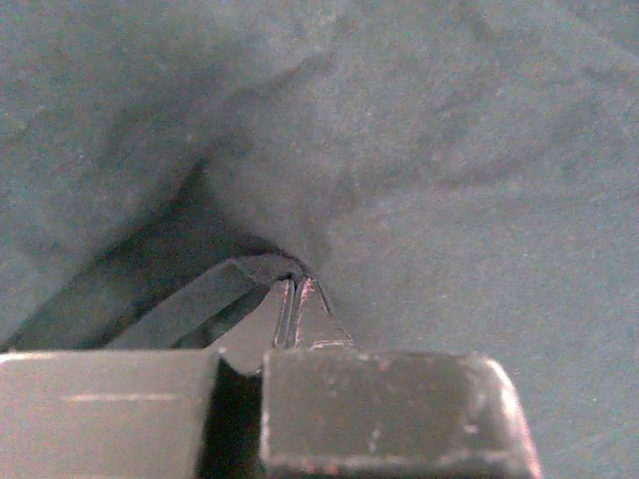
Lateral offset, tool tip to the black cloth at (435, 152)? Tell me briefly.
2 inches to the right to line up with the black cloth at (435, 152).
Tell me the along-axis distance from the gripper's tips to the black cloth at (435, 152). Tell me briefly.
2 inches ahead.
